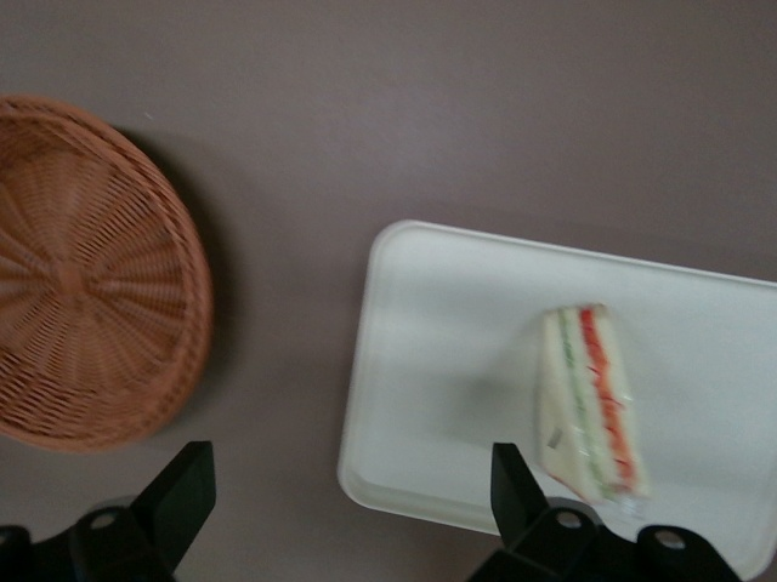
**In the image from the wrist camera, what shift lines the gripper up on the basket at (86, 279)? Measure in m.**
Shift 0.260 meters to the left and 0.025 meters up.

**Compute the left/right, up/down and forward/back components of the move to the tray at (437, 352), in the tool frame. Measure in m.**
Measured from the fingertips in the end effector's frame, the tray at (437, 352) lies 0.053 meters to the right, 0.035 meters down and 0.241 meters forward.

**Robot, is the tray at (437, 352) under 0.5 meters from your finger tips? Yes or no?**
yes

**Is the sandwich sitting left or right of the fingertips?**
I'd say right.

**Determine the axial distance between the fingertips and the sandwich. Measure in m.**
About 0.146 meters, forward only.

